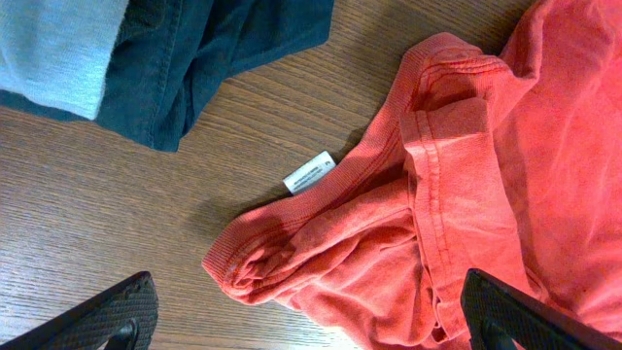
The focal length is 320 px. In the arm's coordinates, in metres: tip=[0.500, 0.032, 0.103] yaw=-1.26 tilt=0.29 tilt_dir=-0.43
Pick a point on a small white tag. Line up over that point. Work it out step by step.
Small white tag: pixel (312, 171)
Spot straight below the gripper: (277, 188)
Error right in the picture: about 0.022 m
Error up in the picture: about 0.010 m
Picture right, in the arm's axes = (cos(yaw), sin(yaw)) = (cos(-1.26), sin(-1.26)) = (0.306, -0.952)
Picture up, in the arm's axes = (-sin(yaw), cos(yaw)) = (0.952, 0.306)
Move = error right * picture right + error up * picture up = 0.022 * (0.306, -0.952) + 0.010 * (0.952, 0.306) = (0.016, -0.018) m
Goal = tip + move = (0.500, 0.032) + (0.016, -0.018) = (0.516, 0.014) m
Length of the move = sqrt(0.016^2 + (-0.018)^2) = 0.024 m
Lined up already (within 0.02 m)? 0.024 >= 0.02, so no
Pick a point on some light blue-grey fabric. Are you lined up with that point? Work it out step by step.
Light blue-grey fabric: pixel (56, 32)
Spot straight below the gripper: (277, 188)
Error right in the picture: about -0.074 m
Error up in the picture: about 0.074 m
Picture right, in the arm's axes = (cos(yaw), sin(yaw)) = (cos(-1.26), sin(-1.26)) = (0.306, -0.952)
Picture up, in the arm's axes = (-sin(yaw), cos(yaw)) = (0.952, 0.306)
Move = error right * picture right + error up * picture up = -0.074 * (0.306, -0.952) + 0.074 * (0.952, 0.306) = (0.048, 0.093) m
Goal = tip + move = (0.500, 0.032) + (0.048, 0.093) = (0.548, 0.125) m
Length of the move = sqrt(0.048^2 + 0.093^2) = 0.105 m
Lined up (within 0.02 m)? 0.105 >= 0.02, so no
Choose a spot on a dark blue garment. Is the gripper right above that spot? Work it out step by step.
Dark blue garment: pixel (190, 42)
Spot straight below the gripper: (277, 188)
Error right in the picture: about -0.040 m
Error up in the picture: about 0.078 m
Picture right, in the arm's axes = (cos(yaw), sin(yaw)) = (cos(-1.26), sin(-1.26)) = (0.306, -0.952)
Picture up, in the arm's axes = (-sin(yaw), cos(yaw)) = (0.952, 0.306)
Move = error right * picture right + error up * picture up = -0.040 * (0.306, -0.952) + 0.078 * (0.952, 0.306) = (0.062, 0.062) m
Goal = tip + move = (0.500, 0.032) + (0.062, 0.062) = (0.562, 0.094) m
Length of the move = sqrt(0.062^2 + 0.062^2) = 0.088 m
Lined up (within 0.02 m)? 0.088 >= 0.02, so no
